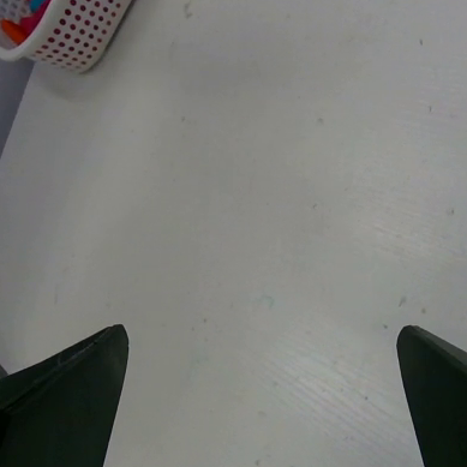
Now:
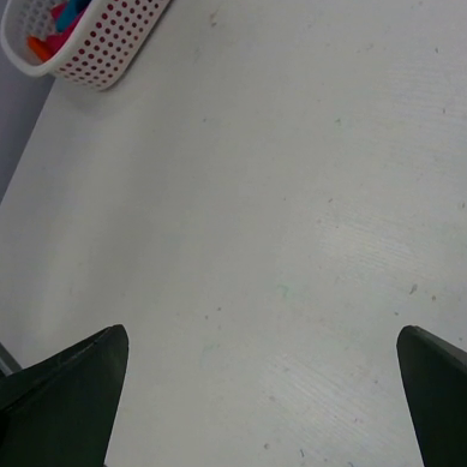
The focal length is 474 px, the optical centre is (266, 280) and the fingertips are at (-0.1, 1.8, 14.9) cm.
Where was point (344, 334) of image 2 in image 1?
[333, 348]
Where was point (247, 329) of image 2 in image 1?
[234, 342]
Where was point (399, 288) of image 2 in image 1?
[387, 300]
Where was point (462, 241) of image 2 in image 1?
[452, 250]
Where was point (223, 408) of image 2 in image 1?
[213, 423]
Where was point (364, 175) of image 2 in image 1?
[348, 179]
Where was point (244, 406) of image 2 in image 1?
[234, 421]
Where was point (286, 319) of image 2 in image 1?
[273, 332]
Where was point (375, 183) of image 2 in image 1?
[360, 187]
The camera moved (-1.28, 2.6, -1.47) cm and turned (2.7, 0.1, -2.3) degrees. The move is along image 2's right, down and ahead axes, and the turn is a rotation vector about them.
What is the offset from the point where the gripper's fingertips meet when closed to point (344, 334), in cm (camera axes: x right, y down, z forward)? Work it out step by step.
Match in image 1: (333, 348)
Lens distortion: small
With the camera's turn undone = (333, 348) rotated by (-2.7, -0.1, 2.3) degrees = (329, 374)
Disparity in y = 374 - 334 = 40 px
Pixels from centre = 374 - 280 = 94 px
Depth = (focal length * move down - pixels from centre * move ahead) / disparity = (474 * 2.6 - 94 * (-1.47)) / 40 = (1232.4 - (-138.18)) / 40 = 1370.58 / 40 = 34.3 cm
Right of the camera = (x - centre x) * depth / focal length = (344 - 266) * 34.3 / 474 = 5.6 cm
Down from the camera = (y - centre y) * depth / focal length = (334 - 280) * 34.3 / 474 = 3.9 cm
From the fingertips = (right, down, depth) - fingertips = (5.6, 3.9, 34.3) - (-0.1, 1.8, 14.9) = (5.7, 2.1, 19.4) cm
Is that point where the fingertips would close? no
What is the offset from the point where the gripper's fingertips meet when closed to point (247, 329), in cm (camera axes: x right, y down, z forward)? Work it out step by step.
Match in image 1: (234, 342)
Lens distortion: small
With the camera's turn undone = (234, 342) rotated by (-2.7, -0.1, 2.3) degrees = (230, 364)
Disparity in y = 364 - 329 = 35 px
Pixels from centre = 364 - 280 = 84 px
Depth = (focal length * move down - pixels from centre * move ahead) / disparity = (474 * 2.6 - 84 * (-1.47)) / 35 = (1232.4 - (-123.48)) / 35 = 1355.88 / 35 = 38.7 cm
Right of the camera = (x - centre x) * depth / focal length = (247 - 266) * 38.7 / 474 = -1.6 cm
Down from the camera = (y - centre y) * depth / focal length = (329 - 280) * 38.7 / 474 = 4.0 cm
From the fingertips = (right, down, depth) - fingertips = (-1.6, 4.0, 38.7) - (-0.1, 1.8, 14.9) = (-1.5, 2.2, 23.8) cm
Is that point where the fingertips would close? no
